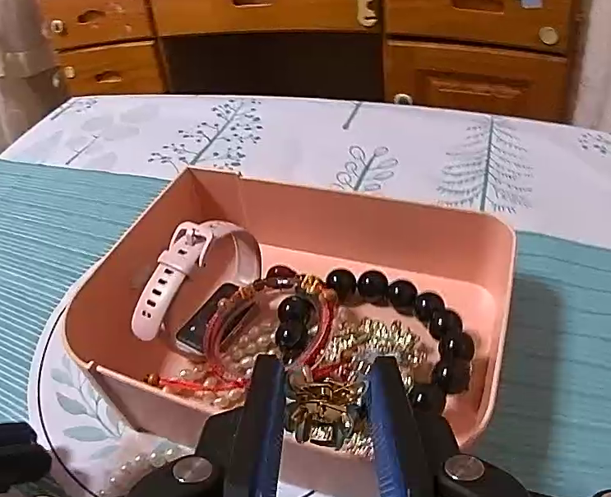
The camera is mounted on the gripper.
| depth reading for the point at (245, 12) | 1.08 m |
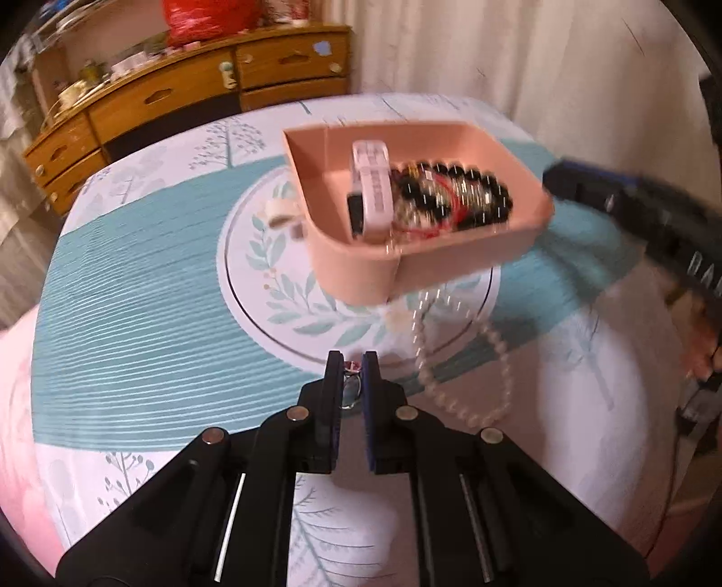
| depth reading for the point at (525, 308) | 0.18 m |
